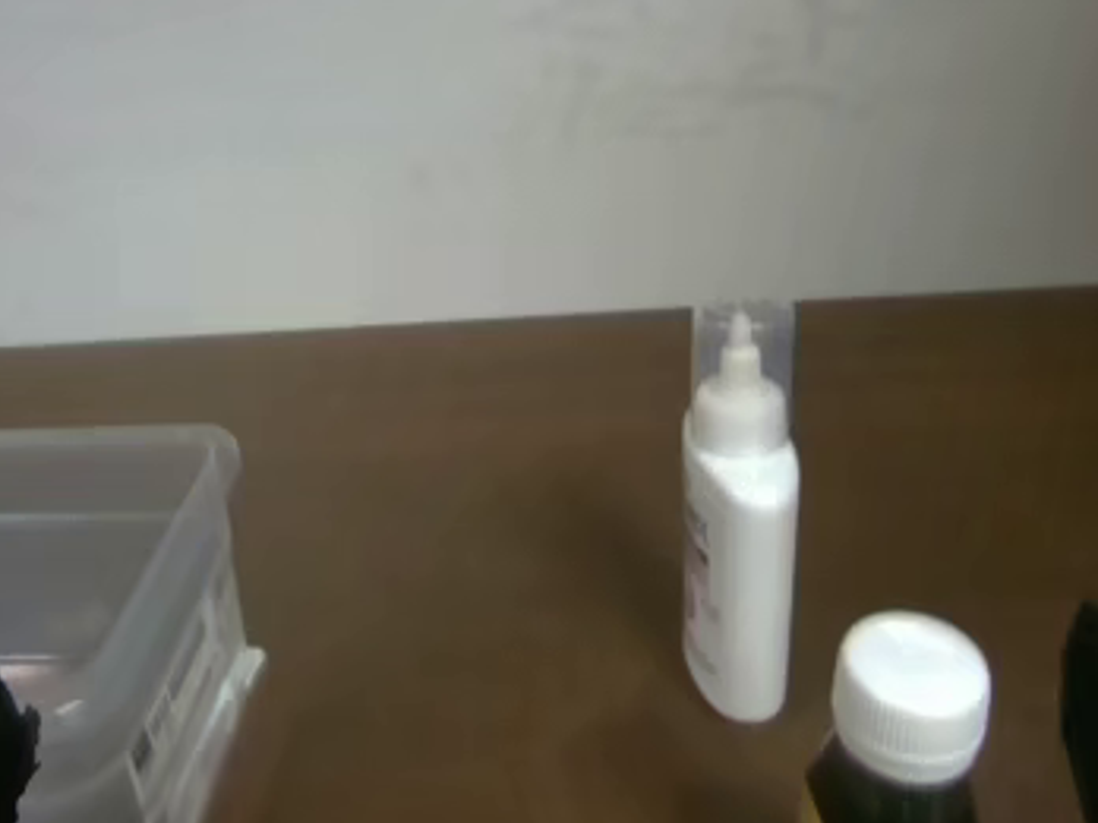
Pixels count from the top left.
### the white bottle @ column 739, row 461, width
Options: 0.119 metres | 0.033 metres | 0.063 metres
0.033 metres

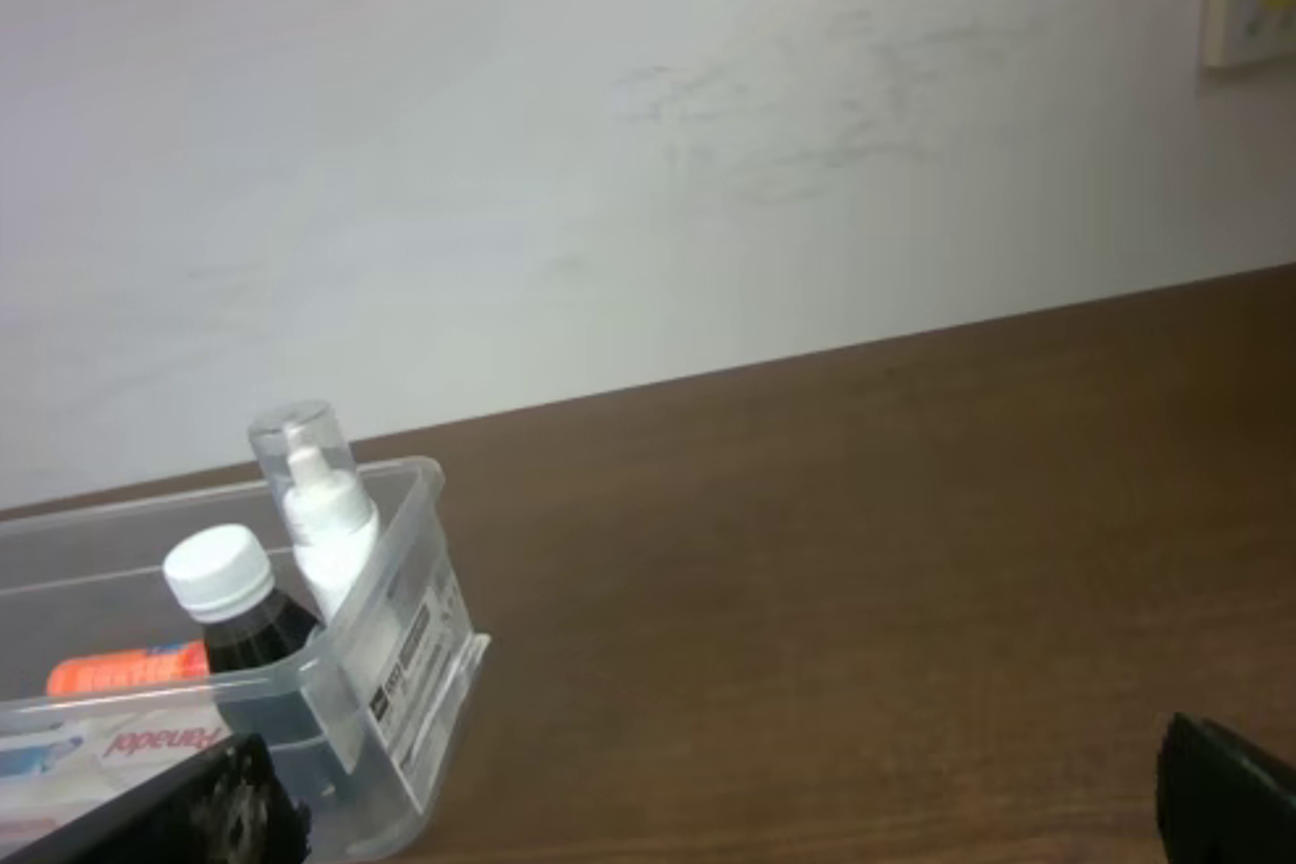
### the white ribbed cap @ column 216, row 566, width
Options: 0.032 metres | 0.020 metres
0.032 metres

